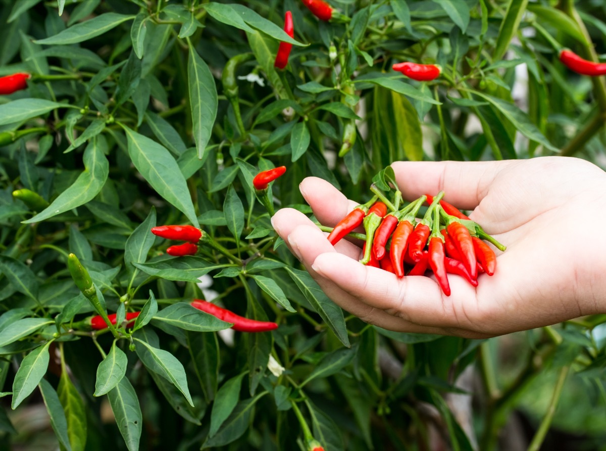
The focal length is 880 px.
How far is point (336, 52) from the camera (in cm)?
46.8
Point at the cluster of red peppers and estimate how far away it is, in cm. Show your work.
Location: (421, 239)
Endpoints: (339, 223), (495, 256)
Size in the image = √((495 − 339)² + (256 − 223)²) = 159 px
Physical size ≈ 8.1 cm
Depth = focal length × physical size / size in the image = 880 × 8.1 / 159 = 44.8 cm
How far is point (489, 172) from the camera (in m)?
0.505
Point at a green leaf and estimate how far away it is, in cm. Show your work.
Location: (202, 100)
Endpoints: (192, 45), (205, 157)
Size in the image = √((205 − 192)² + (157 − 45)²) = 113 px
Physical size ≈ 5.5 cm
Depth = focal length × physical size / size in the image = 880 × 5.5 / 113 = 42.8 cm
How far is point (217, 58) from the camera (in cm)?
50.8
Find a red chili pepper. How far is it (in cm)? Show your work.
Location: (234, 318)
Endpoints: (190, 302), (276, 328)
Size in the image = √((276 − 190)² + (328 − 302)²) = 90 px
Physical size ≈ 4.5 cm
Depth = focal length × physical size / size in the image = 880 × 4.5 / 90 = 44.0 cm
